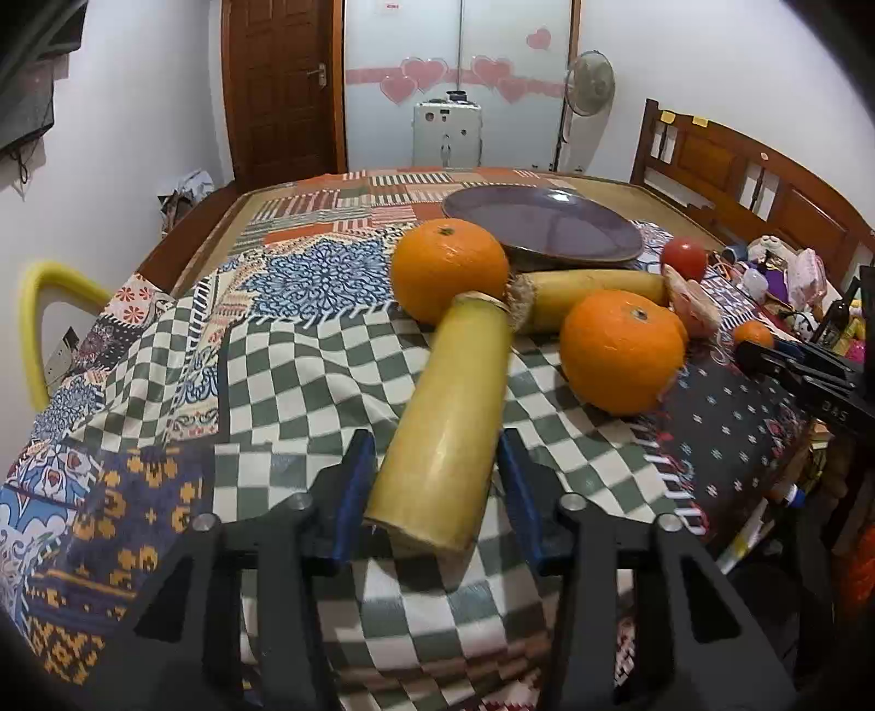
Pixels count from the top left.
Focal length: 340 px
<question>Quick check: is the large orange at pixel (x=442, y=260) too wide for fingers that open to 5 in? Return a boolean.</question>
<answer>False</answer>
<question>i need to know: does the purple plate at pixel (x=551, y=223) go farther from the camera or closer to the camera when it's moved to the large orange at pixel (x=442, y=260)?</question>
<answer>Closer.</answer>
